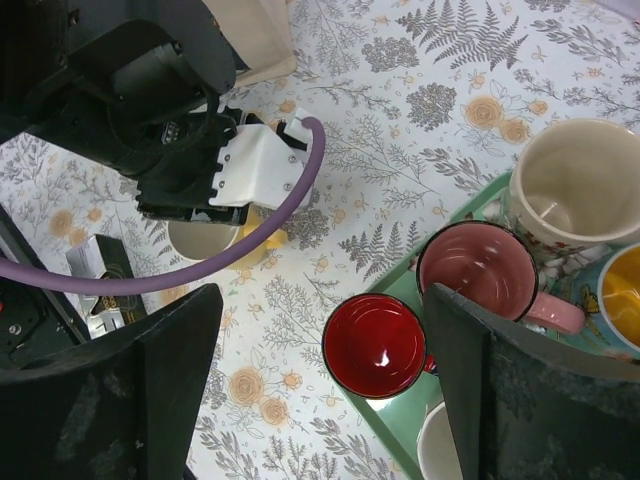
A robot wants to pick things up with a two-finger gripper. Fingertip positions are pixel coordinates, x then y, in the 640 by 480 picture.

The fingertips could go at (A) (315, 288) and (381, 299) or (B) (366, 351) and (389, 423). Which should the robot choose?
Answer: B

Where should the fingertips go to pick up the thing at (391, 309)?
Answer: [[329, 385], [429, 380]]

